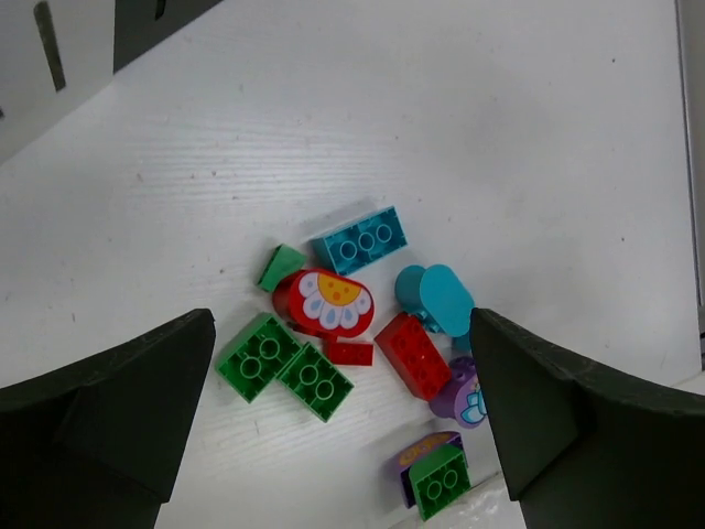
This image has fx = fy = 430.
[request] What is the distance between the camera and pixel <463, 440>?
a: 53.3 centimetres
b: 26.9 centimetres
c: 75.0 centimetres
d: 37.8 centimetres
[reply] d
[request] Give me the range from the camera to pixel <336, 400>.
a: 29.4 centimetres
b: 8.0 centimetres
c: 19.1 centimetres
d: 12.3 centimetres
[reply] a
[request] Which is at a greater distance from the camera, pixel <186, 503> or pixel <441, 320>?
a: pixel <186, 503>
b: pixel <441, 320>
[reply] b
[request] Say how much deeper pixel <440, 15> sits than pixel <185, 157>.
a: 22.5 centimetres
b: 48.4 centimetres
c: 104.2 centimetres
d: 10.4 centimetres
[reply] d
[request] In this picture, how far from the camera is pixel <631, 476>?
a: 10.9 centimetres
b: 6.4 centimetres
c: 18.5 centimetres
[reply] b
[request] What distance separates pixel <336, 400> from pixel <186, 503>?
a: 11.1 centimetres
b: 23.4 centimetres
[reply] a
